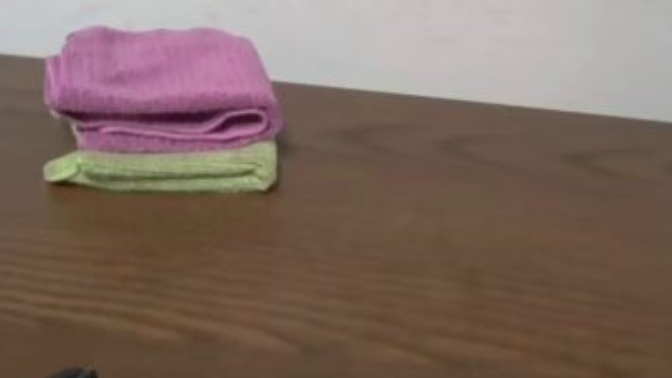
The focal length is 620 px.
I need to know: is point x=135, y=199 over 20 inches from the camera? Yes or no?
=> no
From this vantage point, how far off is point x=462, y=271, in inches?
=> 15.3 inches
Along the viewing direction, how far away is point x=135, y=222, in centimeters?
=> 41.6 centimeters
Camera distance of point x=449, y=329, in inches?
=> 13.6 inches
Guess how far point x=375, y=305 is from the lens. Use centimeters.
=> 35.9 centimeters
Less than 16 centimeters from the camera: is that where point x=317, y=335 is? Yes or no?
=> no
